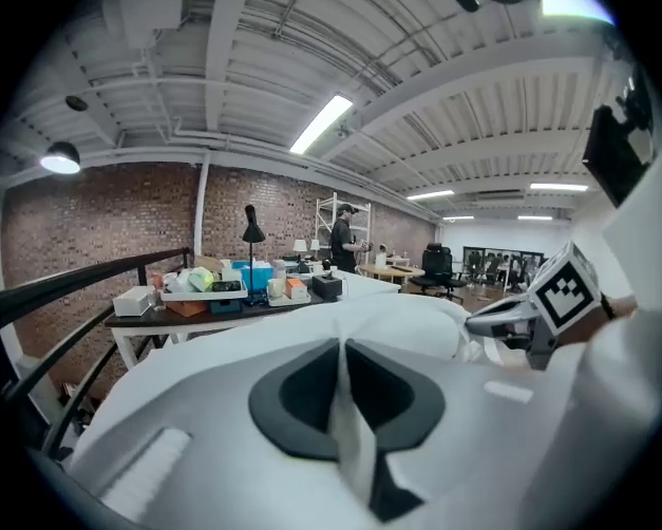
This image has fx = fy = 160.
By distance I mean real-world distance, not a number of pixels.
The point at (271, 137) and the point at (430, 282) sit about 3.97 metres from each other.
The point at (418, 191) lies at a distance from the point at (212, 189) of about 5.16 metres.
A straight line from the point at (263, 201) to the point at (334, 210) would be 1.29 metres long.
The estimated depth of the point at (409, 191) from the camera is 4.48 metres.
